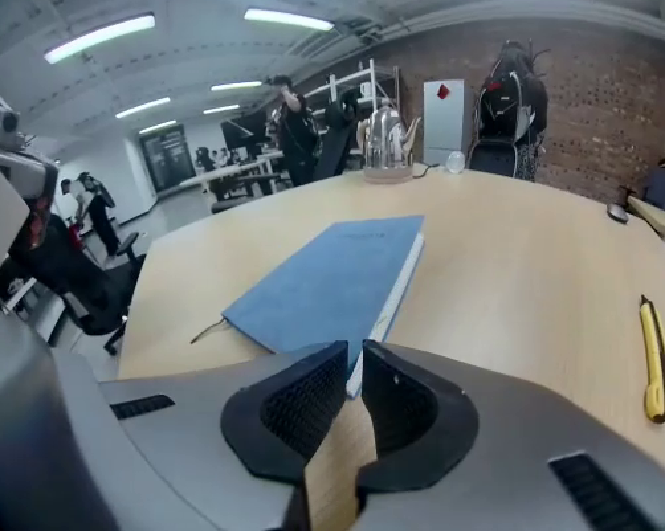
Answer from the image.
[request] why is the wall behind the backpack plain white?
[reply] It isn't white, the wall behind the backpack is brown brick.
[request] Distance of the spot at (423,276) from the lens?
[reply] 0.200 m
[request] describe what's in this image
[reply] A gripper's black-tipped jaws are at the edge of a blue notebook on a light wood table, with a kettle, a yellow-handled tool and an office with people behind.
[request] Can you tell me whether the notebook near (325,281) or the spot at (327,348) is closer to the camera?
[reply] the spot at (327,348)
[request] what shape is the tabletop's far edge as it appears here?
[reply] curved, like an arc
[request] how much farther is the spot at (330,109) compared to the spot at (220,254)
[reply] 0.442 m
